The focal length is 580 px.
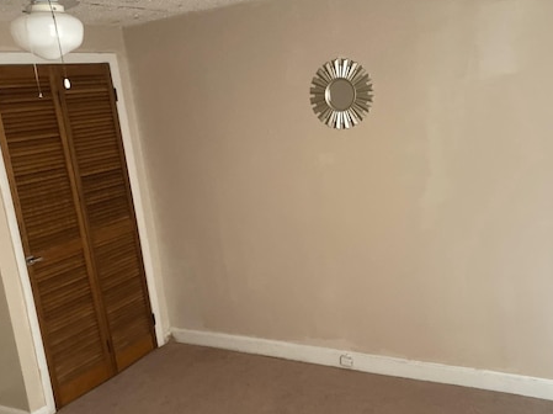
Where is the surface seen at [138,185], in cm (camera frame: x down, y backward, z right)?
(-15, -402, -95)

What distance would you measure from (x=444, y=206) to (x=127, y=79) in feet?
7.34

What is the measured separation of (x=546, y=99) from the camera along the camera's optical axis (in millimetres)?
2761

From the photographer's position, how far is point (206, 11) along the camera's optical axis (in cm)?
356

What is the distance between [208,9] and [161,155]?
1010 mm

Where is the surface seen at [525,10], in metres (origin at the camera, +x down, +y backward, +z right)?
(-0.92, -2.74, 1.16)

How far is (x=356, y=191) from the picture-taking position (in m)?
3.32

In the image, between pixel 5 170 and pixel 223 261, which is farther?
pixel 223 261

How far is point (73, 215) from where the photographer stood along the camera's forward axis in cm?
352

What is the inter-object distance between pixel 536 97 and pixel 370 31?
913mm

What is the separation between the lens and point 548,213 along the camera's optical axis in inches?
112

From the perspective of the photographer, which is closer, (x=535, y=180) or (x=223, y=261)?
(x=535, y=180)

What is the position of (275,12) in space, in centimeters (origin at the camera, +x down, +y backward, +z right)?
(-110, -335, -1)

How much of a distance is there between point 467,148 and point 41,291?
2473 millimetres

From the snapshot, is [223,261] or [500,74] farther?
[223,261]

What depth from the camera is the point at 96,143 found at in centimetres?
369

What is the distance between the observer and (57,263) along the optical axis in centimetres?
342

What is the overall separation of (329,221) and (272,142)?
59cm

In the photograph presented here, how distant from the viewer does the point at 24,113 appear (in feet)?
10.6

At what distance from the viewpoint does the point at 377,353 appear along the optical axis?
11.4 feet

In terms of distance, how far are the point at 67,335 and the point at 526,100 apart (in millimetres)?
2856
